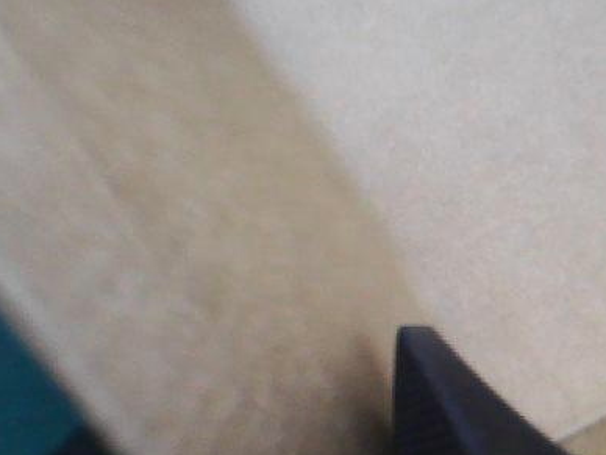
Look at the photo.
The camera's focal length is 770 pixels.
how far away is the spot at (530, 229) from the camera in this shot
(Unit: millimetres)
203 mm
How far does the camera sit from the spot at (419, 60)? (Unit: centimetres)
18.9 cm
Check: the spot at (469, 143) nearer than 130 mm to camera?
nope
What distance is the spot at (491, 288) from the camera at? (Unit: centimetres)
20.6 cm
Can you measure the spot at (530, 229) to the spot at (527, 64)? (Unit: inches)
1.7 in
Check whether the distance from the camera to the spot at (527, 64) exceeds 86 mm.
yep
